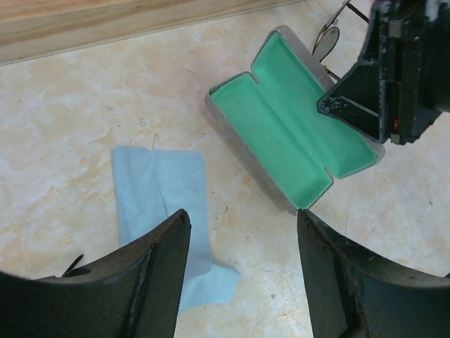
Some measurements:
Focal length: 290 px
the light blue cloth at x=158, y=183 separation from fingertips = 0.176 meters
